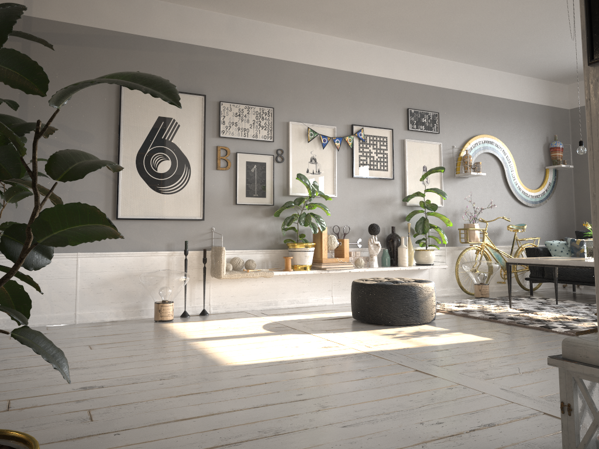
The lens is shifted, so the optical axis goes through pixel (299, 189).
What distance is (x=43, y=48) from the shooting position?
14.7ft

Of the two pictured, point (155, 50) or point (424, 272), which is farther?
point (424, 272)

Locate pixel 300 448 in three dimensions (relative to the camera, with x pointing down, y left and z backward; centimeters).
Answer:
(89, -1, -178)

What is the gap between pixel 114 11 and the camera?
478 cm

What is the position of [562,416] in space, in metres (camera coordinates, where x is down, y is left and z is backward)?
(0.74, -0.86, -1.69)

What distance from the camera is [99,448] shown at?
1.78 metres

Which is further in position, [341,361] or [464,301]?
[464,301]

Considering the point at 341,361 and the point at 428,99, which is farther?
the point at 428,99

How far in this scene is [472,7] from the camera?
5170 millimetres

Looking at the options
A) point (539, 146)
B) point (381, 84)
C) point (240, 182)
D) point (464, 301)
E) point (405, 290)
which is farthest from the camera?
point (539, 146)

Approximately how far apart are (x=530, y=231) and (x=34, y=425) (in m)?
6.68

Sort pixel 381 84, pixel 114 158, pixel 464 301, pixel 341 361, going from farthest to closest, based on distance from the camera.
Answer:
1. pixel 381 84
2. pixel 464 301
3. pixel 114 158
4. pixel 341 361

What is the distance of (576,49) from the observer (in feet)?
20.8

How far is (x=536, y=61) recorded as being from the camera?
6.75 meters

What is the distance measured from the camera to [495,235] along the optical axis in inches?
269

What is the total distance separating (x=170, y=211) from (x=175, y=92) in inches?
158

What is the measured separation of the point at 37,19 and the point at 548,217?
676cm

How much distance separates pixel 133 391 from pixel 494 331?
2718 mm

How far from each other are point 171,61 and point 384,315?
307 centimetres

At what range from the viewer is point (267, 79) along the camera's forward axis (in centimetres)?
546

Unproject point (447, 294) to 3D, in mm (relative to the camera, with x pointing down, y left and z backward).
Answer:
(1295, -1807, -6332)

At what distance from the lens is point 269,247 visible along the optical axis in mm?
5313

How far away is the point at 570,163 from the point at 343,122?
399 cm
